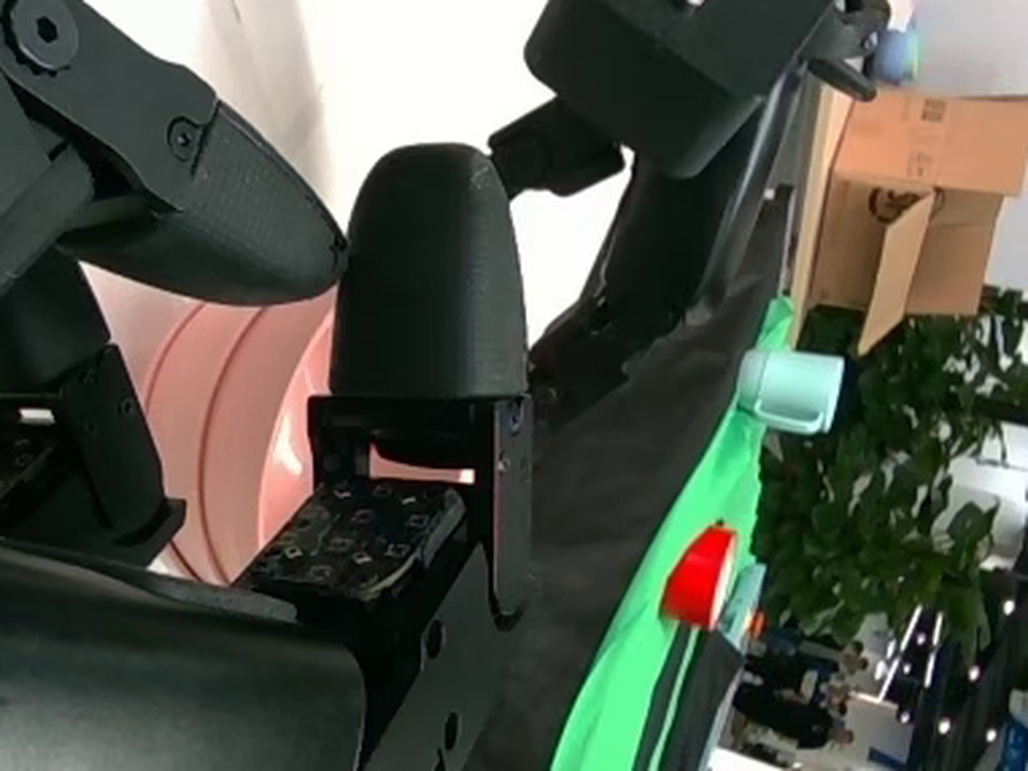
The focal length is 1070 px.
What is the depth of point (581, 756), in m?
0.883
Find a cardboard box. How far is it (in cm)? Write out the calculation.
Position in the image: (929, 168)
Edges: (894, 328), (943, 99)
Size in the image = sqrt((943 - 894)**2 + (328 - 99)**2) = 234 px
Physical size ~ 43.9 cm
Distance = focal length * physical size / size in the image = 1070 * 43.9 / 234 = 200.7 cm
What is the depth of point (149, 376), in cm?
34.9
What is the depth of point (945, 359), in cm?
369.1
